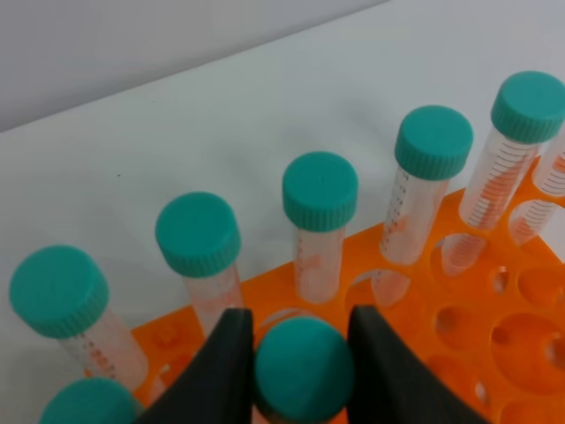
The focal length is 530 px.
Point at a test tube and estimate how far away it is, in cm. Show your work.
Location: (302, 366)
Edges: (253, 370), (353, 370)
Size in pixels = 353 - 253 = 100 px
True size: about 1.9 cm
Distance from the camera = focal length * true size / size in pixels = 530 * 1.9 / 100 = 10.1 cm
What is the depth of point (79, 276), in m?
0.135
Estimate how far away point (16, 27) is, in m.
0.284
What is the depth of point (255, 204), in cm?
29.2
